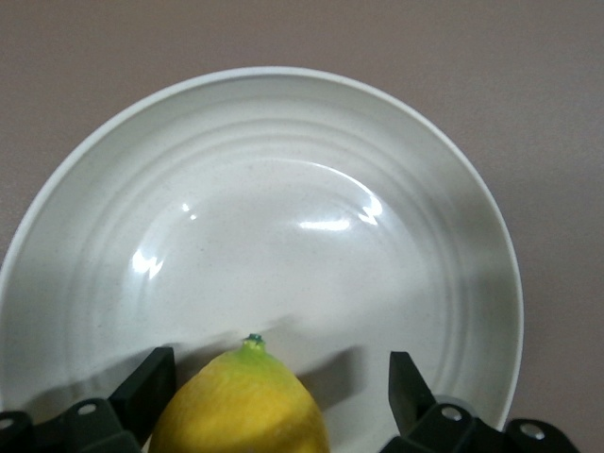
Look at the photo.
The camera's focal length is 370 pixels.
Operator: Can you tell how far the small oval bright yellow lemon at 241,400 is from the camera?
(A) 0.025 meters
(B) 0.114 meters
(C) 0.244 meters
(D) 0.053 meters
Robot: B
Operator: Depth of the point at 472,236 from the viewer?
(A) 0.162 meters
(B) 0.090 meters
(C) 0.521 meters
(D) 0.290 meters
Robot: A
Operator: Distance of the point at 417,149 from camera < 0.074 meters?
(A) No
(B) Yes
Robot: A
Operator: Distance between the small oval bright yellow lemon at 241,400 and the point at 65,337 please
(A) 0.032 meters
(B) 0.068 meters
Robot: B
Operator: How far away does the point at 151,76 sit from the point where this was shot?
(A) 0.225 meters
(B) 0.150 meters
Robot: B
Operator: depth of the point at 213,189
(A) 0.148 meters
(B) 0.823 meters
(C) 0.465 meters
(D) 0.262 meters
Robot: A
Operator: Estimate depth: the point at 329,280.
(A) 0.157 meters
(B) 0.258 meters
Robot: A
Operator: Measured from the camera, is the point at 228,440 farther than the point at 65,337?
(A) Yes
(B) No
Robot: B
